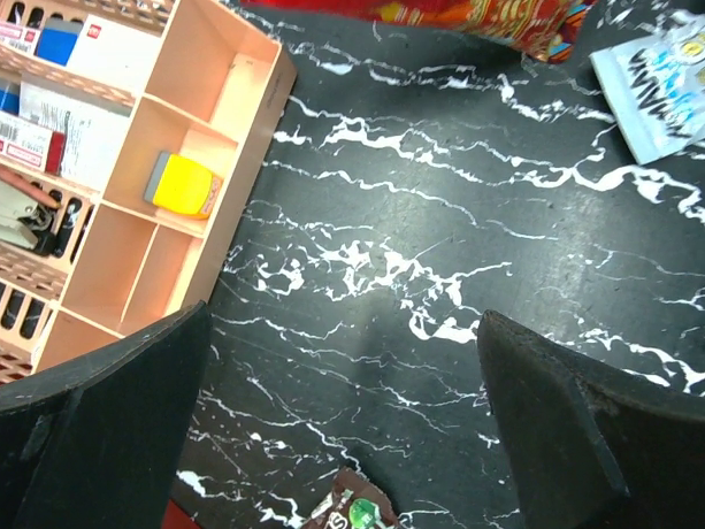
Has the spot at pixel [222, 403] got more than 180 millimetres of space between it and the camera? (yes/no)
Yes

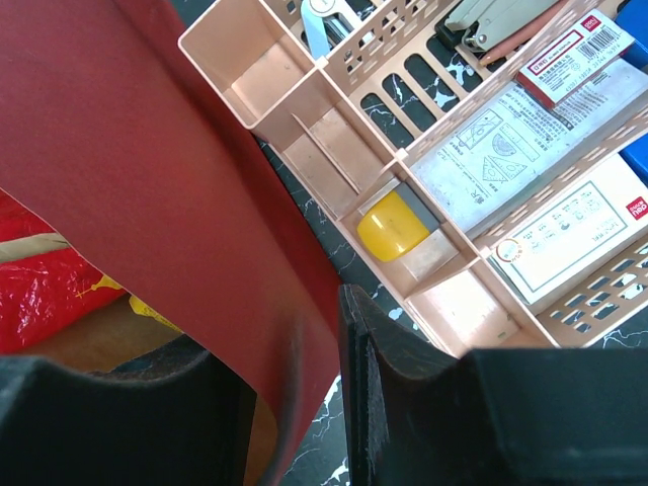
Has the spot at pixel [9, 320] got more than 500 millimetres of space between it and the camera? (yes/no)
No

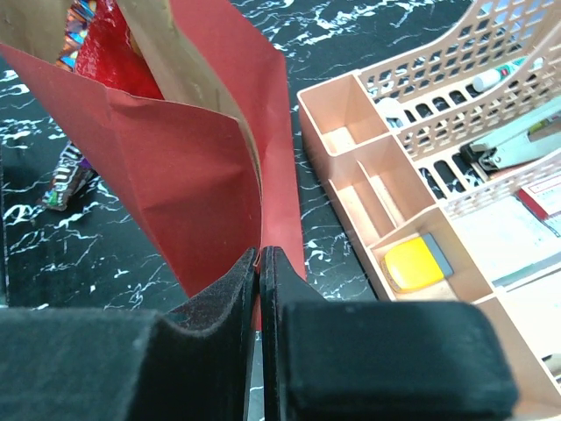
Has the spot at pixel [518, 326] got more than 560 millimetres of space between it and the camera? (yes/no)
No

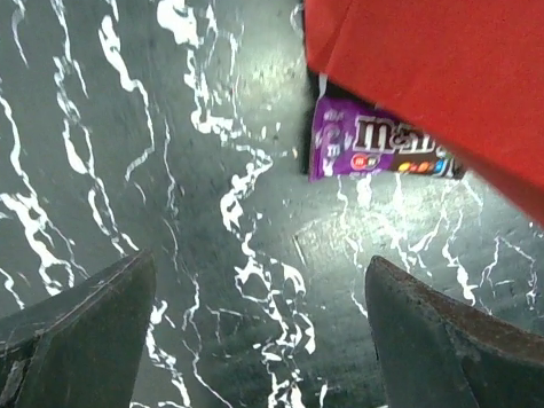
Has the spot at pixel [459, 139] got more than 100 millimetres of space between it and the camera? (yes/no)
Yes

